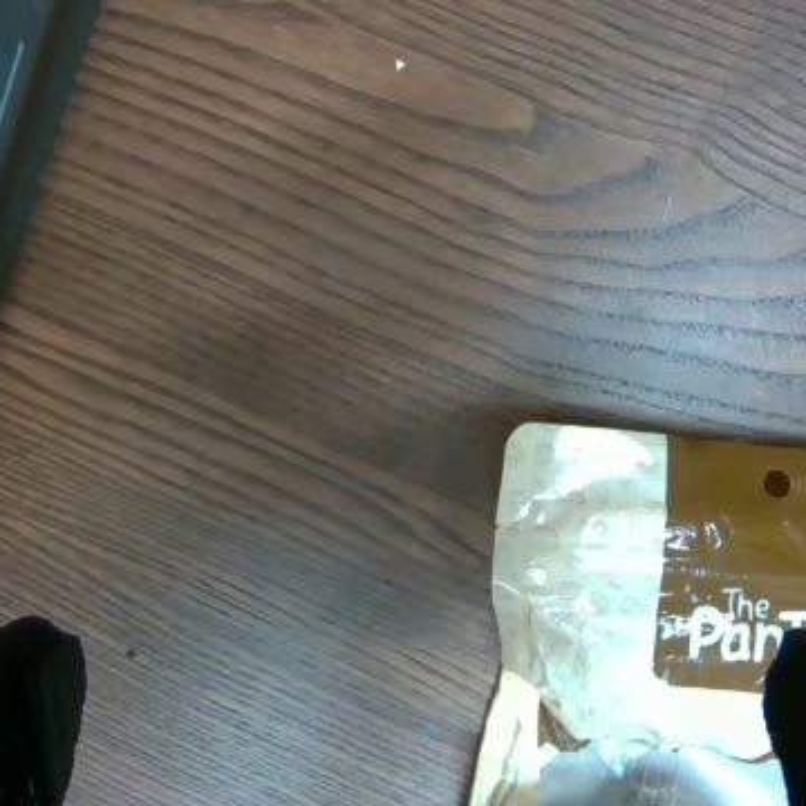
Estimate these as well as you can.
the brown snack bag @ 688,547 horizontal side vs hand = right
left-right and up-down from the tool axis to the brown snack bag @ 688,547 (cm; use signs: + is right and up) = 7.2, -4.4
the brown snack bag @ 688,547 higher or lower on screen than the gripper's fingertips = higher
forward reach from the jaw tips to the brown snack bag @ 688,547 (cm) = 8.2
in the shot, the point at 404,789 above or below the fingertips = below
